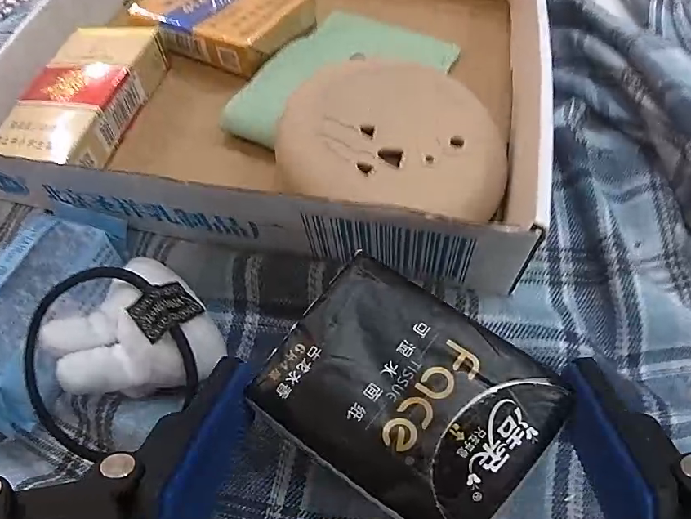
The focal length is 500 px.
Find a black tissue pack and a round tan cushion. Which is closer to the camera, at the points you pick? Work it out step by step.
Black tissue pack: at (428, 412), depth ≈ 9.8 cm
Round tan cushion: at (368, 131), depth ≈ 16.8 cm
Compare the depths: 9.8 < 16.8
Answer: black tissue pack
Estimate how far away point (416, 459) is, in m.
0.093
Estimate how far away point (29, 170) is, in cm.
14.0
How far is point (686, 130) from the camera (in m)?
0.168
